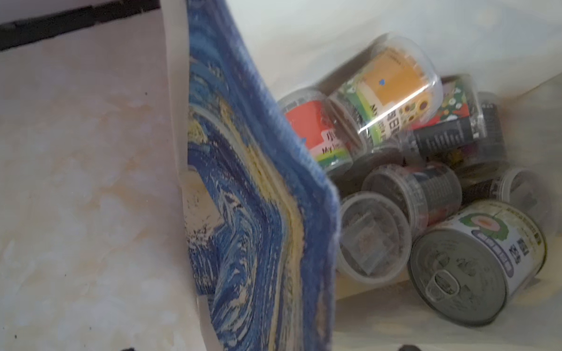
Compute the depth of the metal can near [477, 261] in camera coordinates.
approximately 24.2 cm

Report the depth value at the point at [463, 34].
approximately 24.4 cm

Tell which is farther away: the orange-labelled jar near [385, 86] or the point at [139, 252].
the point at [139, 252]

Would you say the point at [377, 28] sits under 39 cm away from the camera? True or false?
true

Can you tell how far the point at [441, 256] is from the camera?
approximately 26.0 cm

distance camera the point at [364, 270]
approximately 26.4 cm

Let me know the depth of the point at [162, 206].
approximately 33.8 cm

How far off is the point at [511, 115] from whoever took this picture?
approximately 32.6 cm

